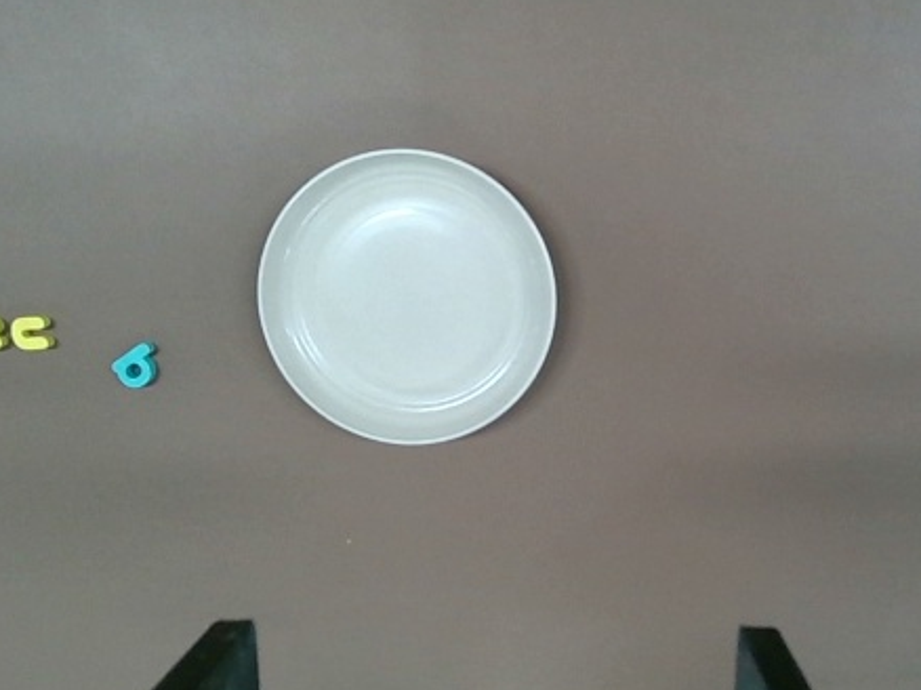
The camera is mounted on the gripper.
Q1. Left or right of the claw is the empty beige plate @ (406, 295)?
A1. left

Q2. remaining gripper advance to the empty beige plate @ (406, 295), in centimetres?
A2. 40.5 centimetres

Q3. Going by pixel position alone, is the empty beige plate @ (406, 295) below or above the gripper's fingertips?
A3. above

